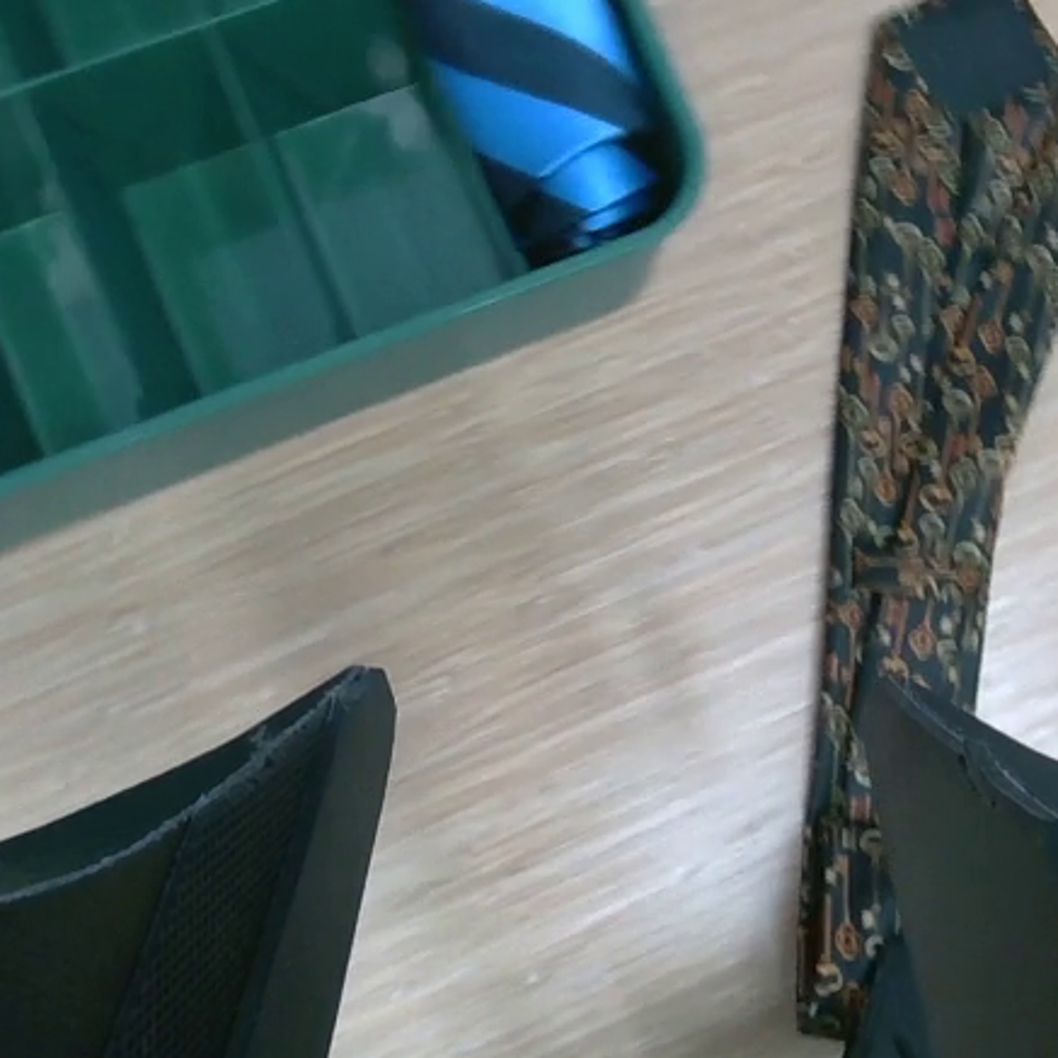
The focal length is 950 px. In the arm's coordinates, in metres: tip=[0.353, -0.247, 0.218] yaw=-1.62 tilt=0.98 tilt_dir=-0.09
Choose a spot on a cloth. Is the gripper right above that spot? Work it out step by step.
Cloth: pixel (536, 73)
Spot straight below the gripper: (596, 685)
Gap right in the picture ~ -0.021 m
Gap up in the picture ~ 0.174 m
Picture right, in the arm's axes = (cos(yaw), sin(yaw)) = (cos(-1.62), sin(-1.62)) = (-0.049, -0.999)
Picture up, in the arm's axes = (-sin(yaw), cos(yaw)) = (0.999, -0.049)
Move = gap right * picture right + gap up * picture up = -0.021 * (-0.049, -0.999) + 0.174 * (0.999, -0.049) = (0.175, 0.012) m
Target = tip + move = (0.353, -0.247) + (0.175, 0.012) = (0.528, -0.235) m
Distance to move = sqrt(0.175**2 + 0.012**2) = 0.175 m
Lined up (within 0.02 m)? 0.175 >= 0.02, so no
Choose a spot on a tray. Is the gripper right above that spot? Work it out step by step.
Tray: pixel (158, 211)
Spot straight below the gripper: (596, 685)
Gap right in the picture ~ -0.162 m
Gap up in the picture ~ 0.171 m
Picture right, in the arm's axes = (cos(yaw), sin(yaw)) = (cos(-1.62), sin(-1.62)) = (-0.049, -0.999)
Picture up, in the arm's axes = (-sin(yaw), cos(yaw)) = (0.999, -0.049)
Move = gap right * picture right + gap up * picture up = -0.162 * (-0.049, -0.999) + 0.171 * (0.999, -0.049) = (0.179, 0.153) m
Target = tip + move = (0.353, -0.247) + (0.179, 0.153) = (0.532, -0.094) m
Distance to move = sqrt(0.179**2 + 0.153**2) = 0.235 m
Lined up (within 0.02 m)? 0.235 >= 0.02, so no
